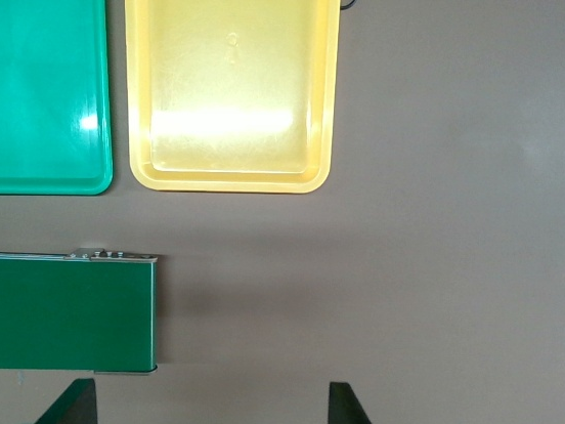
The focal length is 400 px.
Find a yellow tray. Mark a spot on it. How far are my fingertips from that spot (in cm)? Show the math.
Where the fingertips would meet: at (216, 391), depth ≈ 16.4 cm
Yellow tray: at (231, 77), depth ≈ 52.5 cm
Ahead = object depth − fingertip depth = 52.5 − 16.4 = 36.1 cm
Right of the fingertips ≈ -0.3 cm
Down from the fingertips ≈ -28.6 cm
Straight-line distance = √(ahead² + right² + down²) = √(36.1² + (-0.3)² + (-28.6)²) = 46.1 cm
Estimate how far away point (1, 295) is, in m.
0.499
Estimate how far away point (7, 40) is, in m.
0.507
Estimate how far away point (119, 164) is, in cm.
54.0
